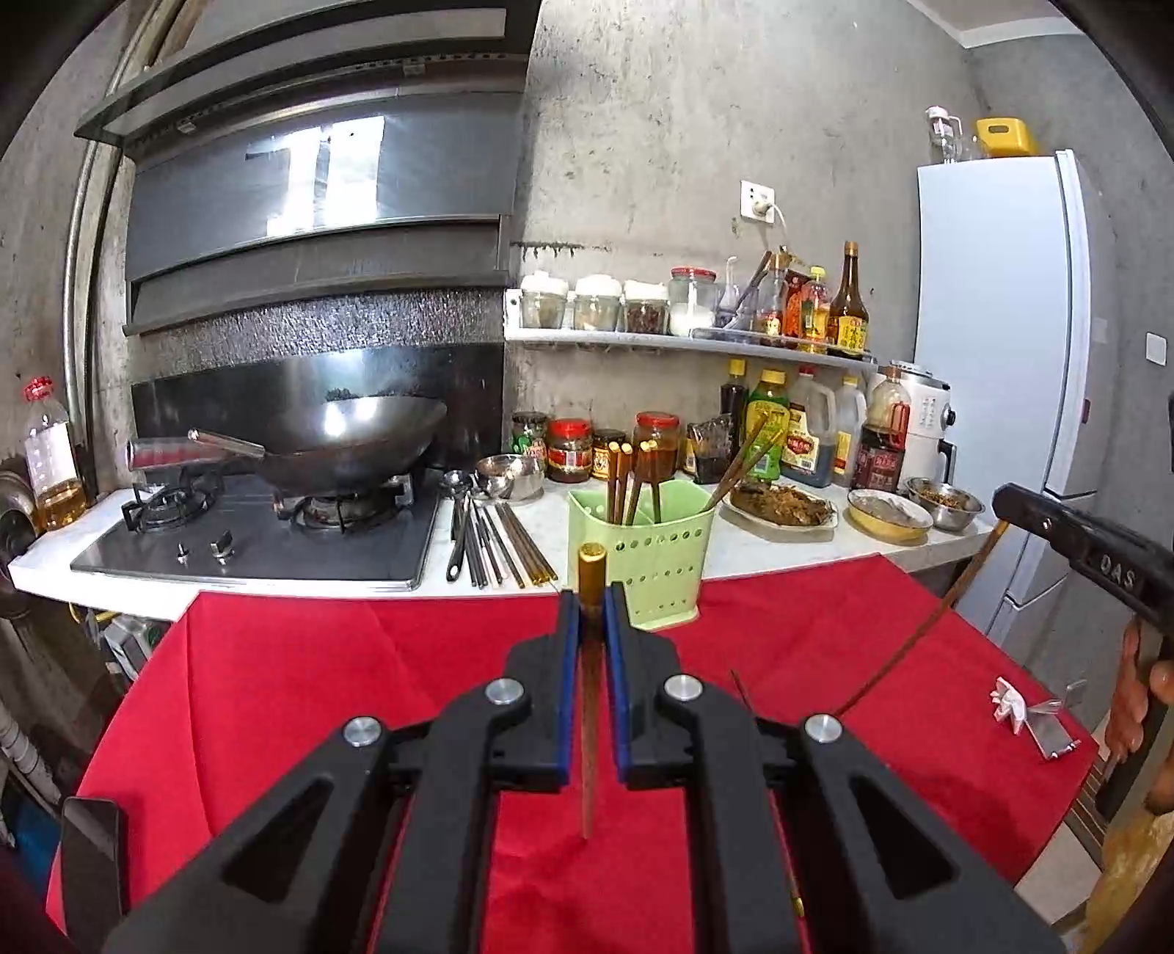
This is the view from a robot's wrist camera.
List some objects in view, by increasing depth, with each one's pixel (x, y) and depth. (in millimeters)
green plastic basket: [660, 566]; 445 mm
black wok: [370, 456]; 546 mm
black gas stove: [212, 526]; 579 mm
plate of food: [886, 516]; 687 mm
glass jar: [544, 296]; 717 mm
plate of food: [782, 511]; 723 mm
metal bowl: [964, 506]; 736 mm
glass jar: [596, 304]; 742 mm
glass jar: [646, 305]; 759 mm
glass jar: [693, 293]; 764 mm
metal bowl: [515, 478]; 774 mm
glass jar: [529, 428]; 849 mm
glass jar: [569, 449]; 860 mm
glass jar: [664, 428]; 872 mm
glass jar: [602, 437]; 898 mm
plastic oil bottle: [769, 401]; 915 mm
plastic oil bottle: [809, 447]; 920 mm

